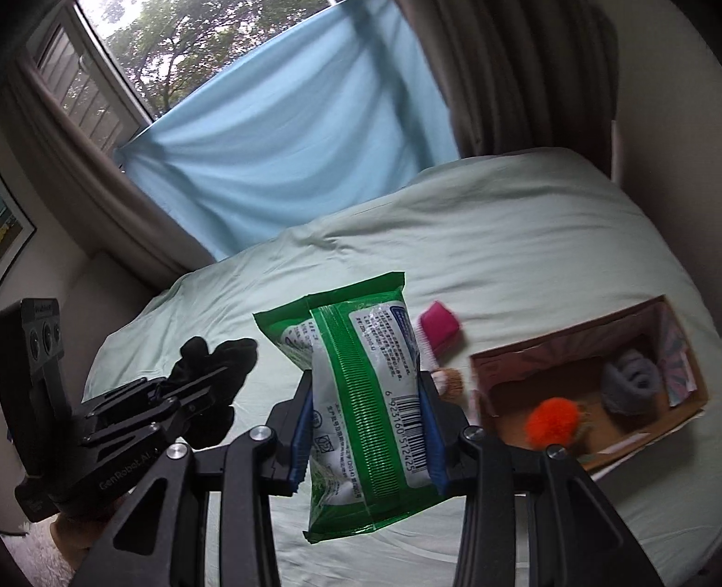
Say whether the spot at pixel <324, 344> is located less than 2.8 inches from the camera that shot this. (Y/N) N
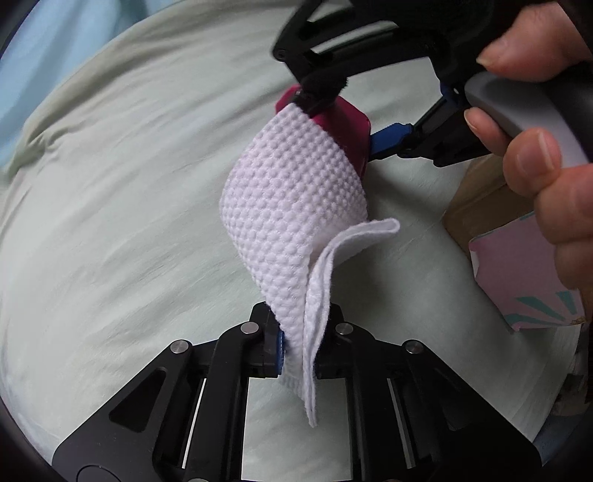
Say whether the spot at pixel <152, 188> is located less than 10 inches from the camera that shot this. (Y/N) Y
